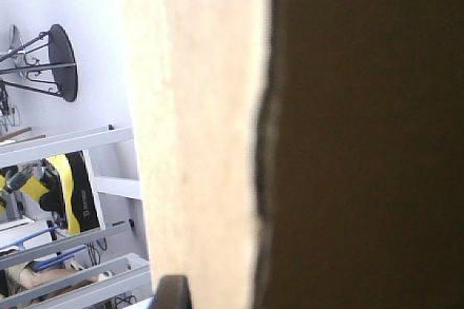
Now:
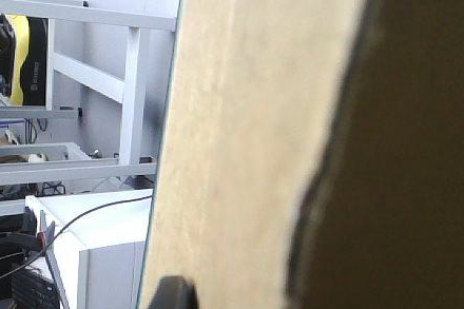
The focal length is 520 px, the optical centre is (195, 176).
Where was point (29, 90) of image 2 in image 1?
[82, 217]
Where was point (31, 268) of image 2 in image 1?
out of view
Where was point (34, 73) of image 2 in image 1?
[83, 201]
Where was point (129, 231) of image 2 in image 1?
out of view
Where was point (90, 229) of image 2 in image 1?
out of view
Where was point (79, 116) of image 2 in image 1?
[132, 227]
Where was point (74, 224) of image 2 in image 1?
out of view
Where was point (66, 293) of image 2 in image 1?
out of view
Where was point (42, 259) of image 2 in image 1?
out of view
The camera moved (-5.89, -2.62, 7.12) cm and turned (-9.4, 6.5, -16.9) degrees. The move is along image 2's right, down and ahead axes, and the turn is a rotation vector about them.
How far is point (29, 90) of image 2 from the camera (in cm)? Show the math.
In image 1: (82, 217)
Lens distortion: small
Without the rotation = (82, 217) rotated by (9.4, -6.5, 16.9) degrees = (24, 88)
Shift in x = 24 − 29 = -5 px, too small to triangulate
Depth ≈ 292.5 cm
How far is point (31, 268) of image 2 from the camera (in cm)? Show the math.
In image 1: out of view, so can't triangulate
Depth ≈ 140.8 cm
